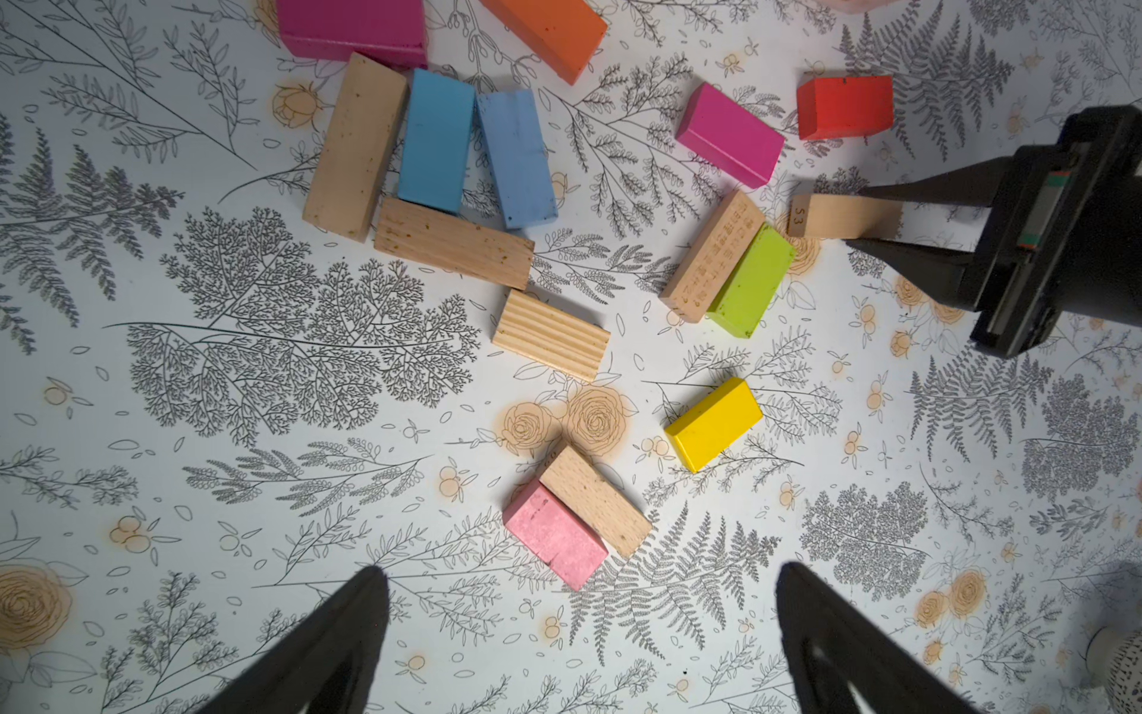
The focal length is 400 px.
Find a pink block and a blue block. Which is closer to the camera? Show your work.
Pink block: pixel (723, 132), depth ≈ 22.8 cm
Blue block: pixel (509, 117), depth ≈ 19.9 cm
Depths: 19.9 < 22.8
Closer: blue block
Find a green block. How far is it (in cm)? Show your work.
Pixel: (743, 298)
Edges: (725, 329), (783, 239)
Span in pixels = √((783 − 725)² + (329 − 239)²) = 107 px
Real span ≈ 6.3 cm
Distance from the camera = focal length × real span ÷ span in pixels = 400 × 6.3 ÷ 107 = 23.6 cm
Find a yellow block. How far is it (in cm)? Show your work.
Pixel: (708, 429)
Edges: (677, 453), (752, 395)
Span in pixels = √((752 − 677)² + (453 − 395)²) = 95 px
Real span ≈ 5.8 cm
Distance from the camera = focal length × real span ÷ span in pixels = 400 × 5.8 ÷ 95 = 24.4 cm
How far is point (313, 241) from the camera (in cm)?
19.7
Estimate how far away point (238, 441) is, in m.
0.197
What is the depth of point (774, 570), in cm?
28.6
